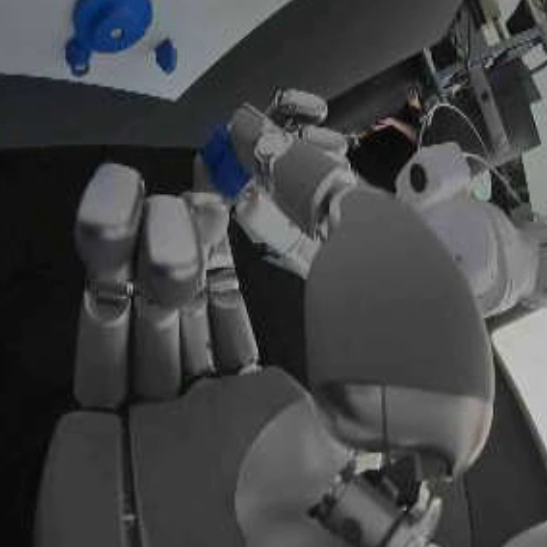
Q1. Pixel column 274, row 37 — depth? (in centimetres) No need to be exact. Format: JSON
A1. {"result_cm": 27}

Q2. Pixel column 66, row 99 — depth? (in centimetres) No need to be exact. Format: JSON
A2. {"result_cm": 18}

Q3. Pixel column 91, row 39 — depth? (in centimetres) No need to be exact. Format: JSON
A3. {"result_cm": 12}

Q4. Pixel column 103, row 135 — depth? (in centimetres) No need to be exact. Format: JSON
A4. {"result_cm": 29}

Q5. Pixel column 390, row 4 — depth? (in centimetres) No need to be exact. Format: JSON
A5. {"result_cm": 26}

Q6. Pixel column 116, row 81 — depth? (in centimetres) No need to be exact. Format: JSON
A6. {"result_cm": 20}

